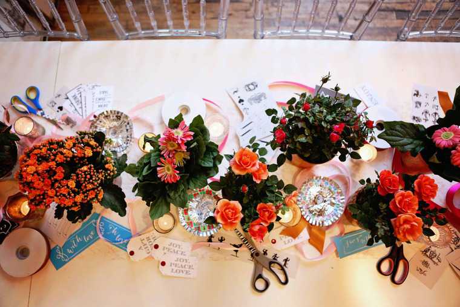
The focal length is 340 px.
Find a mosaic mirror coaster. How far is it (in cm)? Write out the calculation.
Pixel: (321, 201)
Endpoints: (312, 177), (330, 224)
Span in pixels = √((330 − 312)² + (224 − 177)²) = 50 px
True span ≈ 12.1 cm
Distance from the camera = focal length × true span / span in pixels = 340 × 12.1 / 50 = 82.3 cm
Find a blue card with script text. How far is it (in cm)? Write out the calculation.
Pixel: (353, 243)
Endpoints: (336, 246), (381, 241)
Span in pixels = √((381 − 336)² + (246 − 241)²) = 45 px
True span ≈ 10.8 cm
Distance from the camera = focal length × true span / span in pixels = 340 × 10.8 / 45 = 81.6 cm
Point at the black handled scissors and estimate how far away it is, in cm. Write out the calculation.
Pixel: (262, 265)
Endpoints: (235, 229), (282, 284)
Span in pixels = √((282 − 235)² + (284 − 229)²) = 72 px
True span ≈ 17.2 cm
Distance from the camera = focal length × true span / span in pixels = 340 × 17.2 / 72 = 81.2 cm
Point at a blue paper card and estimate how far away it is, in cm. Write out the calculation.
Pixel: (75, 243)
Endpoints: (53, 264), (98, 216)
Span in pixels = √((98 − 53)² + (264 − 216)²) = 66 px
True span ≈ 16.0 cm
Distance from the camera = focal length × true span / span in pixels = 340 × 16.0 / 66 = 82.4 cm
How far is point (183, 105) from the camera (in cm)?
88.9
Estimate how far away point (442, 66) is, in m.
0.943
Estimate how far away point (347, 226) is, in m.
0.832
